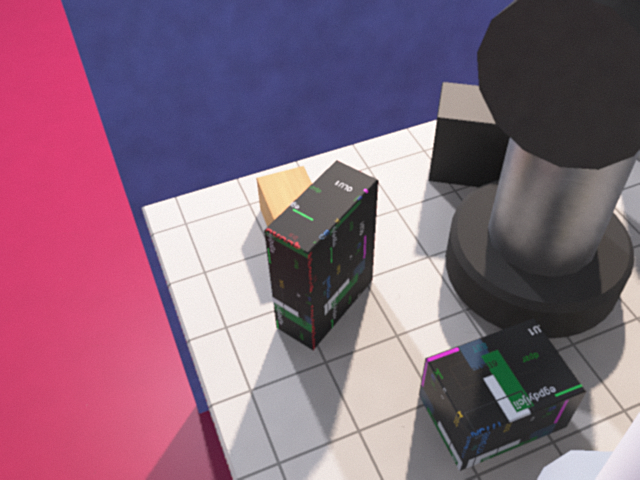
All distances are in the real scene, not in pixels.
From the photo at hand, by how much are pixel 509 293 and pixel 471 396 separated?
0.079 metres

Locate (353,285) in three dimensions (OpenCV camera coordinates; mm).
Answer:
(21, 28, 428)

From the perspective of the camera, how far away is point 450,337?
426mm

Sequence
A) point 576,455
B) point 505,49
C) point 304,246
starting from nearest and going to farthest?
point 576,455 → point 505,49 → point 304,246

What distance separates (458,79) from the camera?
96.6 cm

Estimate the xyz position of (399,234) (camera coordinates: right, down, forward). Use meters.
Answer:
(0.056, -0.004, 0.482)

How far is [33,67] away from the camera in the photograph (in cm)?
209.9

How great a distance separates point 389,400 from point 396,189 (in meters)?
0.173

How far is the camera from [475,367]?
1.194 feet

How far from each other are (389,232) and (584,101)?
203 mm

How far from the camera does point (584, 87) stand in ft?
0.972

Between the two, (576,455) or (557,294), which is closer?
(576,455)

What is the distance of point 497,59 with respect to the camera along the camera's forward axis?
317 mm

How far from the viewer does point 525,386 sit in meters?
0.356

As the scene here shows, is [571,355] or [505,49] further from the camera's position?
[571,355]

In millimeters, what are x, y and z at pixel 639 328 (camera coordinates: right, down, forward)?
(198, 55, 428)

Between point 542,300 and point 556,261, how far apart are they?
0.024m

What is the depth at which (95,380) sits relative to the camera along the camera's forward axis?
1.392 metres

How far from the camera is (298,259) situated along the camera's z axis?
360 mm

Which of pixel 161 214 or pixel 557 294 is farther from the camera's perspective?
pixel 161 214

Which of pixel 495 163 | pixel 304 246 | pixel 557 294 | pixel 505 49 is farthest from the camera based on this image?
pixel 495 163

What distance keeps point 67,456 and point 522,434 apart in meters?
1.131

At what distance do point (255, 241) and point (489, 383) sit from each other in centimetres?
19.6
